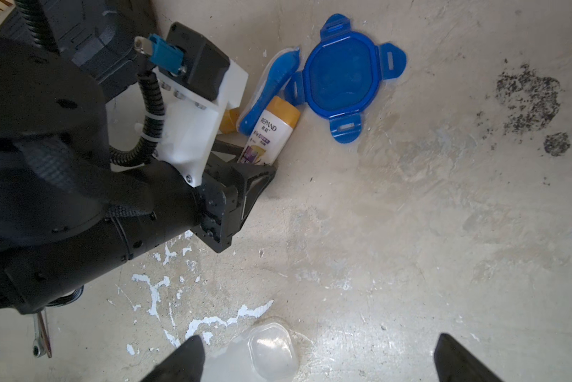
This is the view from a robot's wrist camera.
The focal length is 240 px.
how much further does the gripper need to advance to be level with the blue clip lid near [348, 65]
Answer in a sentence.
The gripper's remaining advance to be level with the blue clip lid near [348, 65] is 23.0 cm.
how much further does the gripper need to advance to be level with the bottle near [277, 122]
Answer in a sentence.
The gripper's remaining advance to be level with the bottle near [277, 122] is 20.7 cm.
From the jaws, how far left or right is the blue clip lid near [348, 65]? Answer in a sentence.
Laterally, the blue clip lid near [348, 65] lies away from the gripper tips by 3.1 cm to the right.
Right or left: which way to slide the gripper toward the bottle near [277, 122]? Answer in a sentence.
From the hand's current position, the bottle near [277, 122] is to the left.
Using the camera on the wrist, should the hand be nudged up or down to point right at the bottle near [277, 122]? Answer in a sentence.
To point right at the bottle near [277, 122], the image-frame shift for the gripper is up.
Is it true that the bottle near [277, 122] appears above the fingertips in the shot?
Yes.
